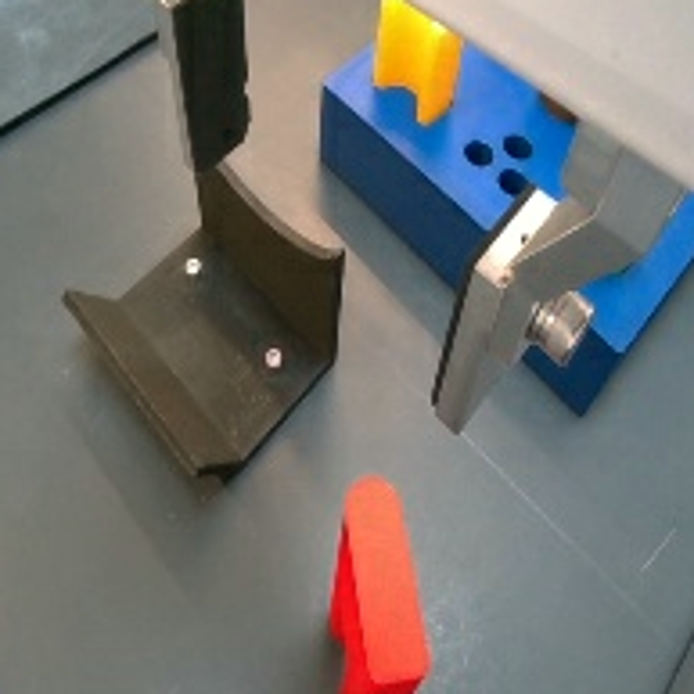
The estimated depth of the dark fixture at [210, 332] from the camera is 0.337 m.
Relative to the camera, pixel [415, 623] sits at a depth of 0.180 m.
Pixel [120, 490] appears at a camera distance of 0.295 m.
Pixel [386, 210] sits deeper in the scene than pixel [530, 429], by 0.058 m.
